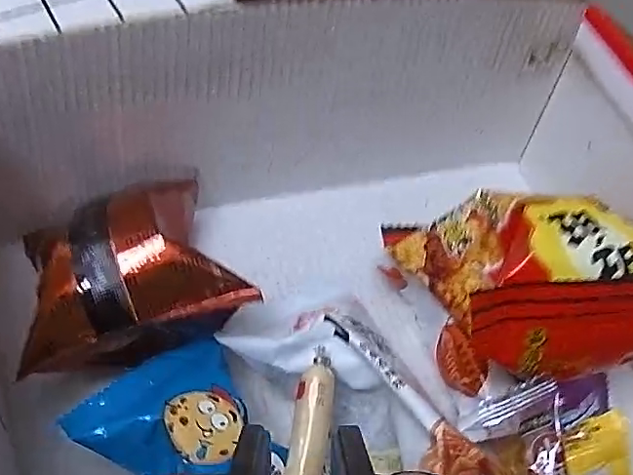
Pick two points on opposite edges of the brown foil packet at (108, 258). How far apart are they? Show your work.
True size ≈ 5.8 cm
Edge pixels: (86, 203), (148, 356)
Size in the image = √((148 − 86)² + (356 − 203)²) = 165 px
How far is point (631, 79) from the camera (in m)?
0.272
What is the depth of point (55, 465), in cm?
24.5
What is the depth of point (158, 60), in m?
0.252
